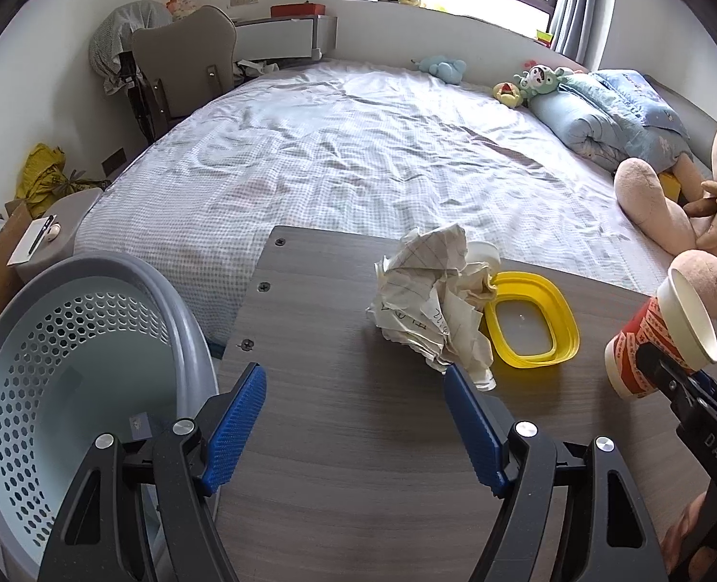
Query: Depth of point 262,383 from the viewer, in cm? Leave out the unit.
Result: 10.9
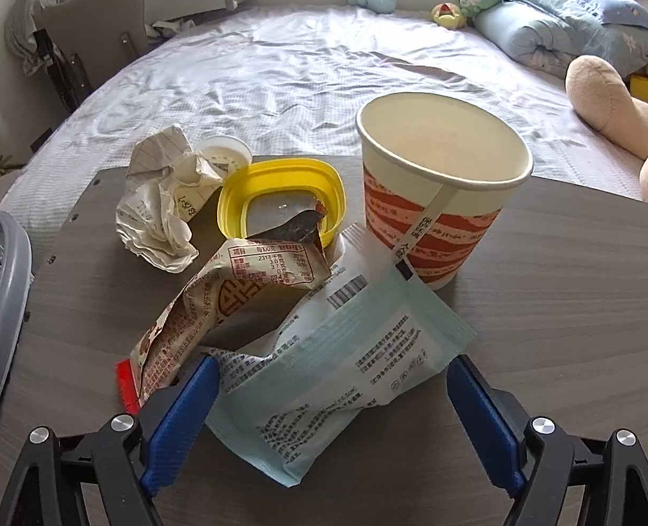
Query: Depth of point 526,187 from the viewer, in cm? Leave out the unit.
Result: 21.5
